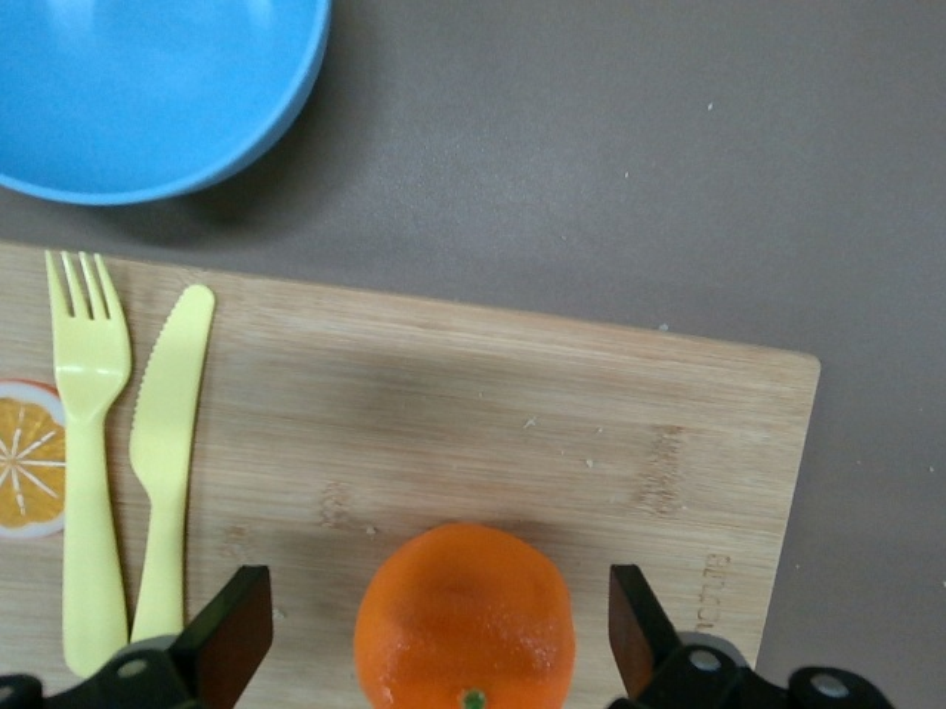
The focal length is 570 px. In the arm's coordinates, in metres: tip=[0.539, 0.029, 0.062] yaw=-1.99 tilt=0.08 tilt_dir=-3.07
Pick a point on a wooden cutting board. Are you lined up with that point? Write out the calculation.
Wooden cutting board: pixel (365, 420)
Going straight down, the gripper lands at: (444, 523)
Error right in the picture ≈ -0.029 m
Error up in the picture ≈ 0.032 m
Picture right, in the arm's axes = (cos(yaw), sin(yaw)) = (cos(-1.99), sin(-1.99)) = (-0.407, -0.913)
Picture up, in the arm's axes = (-sin(yaw), cos(yaw)) = (0.913, -0.407)
Move = error right × picture right + error up × picture up = -0.029 × (-0.407, -0.913) + 0.032 × (0.913, -0.407) = (0.041, 0.013) m
Goal = tip + move = (0.539, 0.029) + (0.041, 0.013) = (0.580, 0.042) m
Distance to move = √(0.041² + 0.013²) = 0.043 m
Lined up (within 0.02 m)? 0.043 ≥ 0.02, so no
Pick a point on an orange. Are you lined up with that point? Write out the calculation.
Orange: pixel (464, 627)
Going straight down, the gripper lands at: (444, 523)
Error right in the picture ≈ 0.007 m
Error up in the picture ≈ -0.020 m
Picture right, in the arm's axes = (cos(yaw), sin(yaw)) = (cos(-1.99), sin(-1.99)) = (-0.407, -0.913)
Picture up, in the arm's axes = (-sin(yaw), cos(yaw)) = (0.913, -0.407)
Move = error right × picture right + error up × picture up = 0.007 × (-0.407, -0.913) + (-0.020) × (0.913, -0.407) = (-0.021, 0.002) m
Goal = tip + move = (0.539, 0.029) + (-0.021, 0.002) = (0.518, 0.031) m
Distance to move = √((-0.021)² + 0.002²) = 0.021 m
Lined up (within 0.02 m)? 0.021 ≥ 0.02, so no
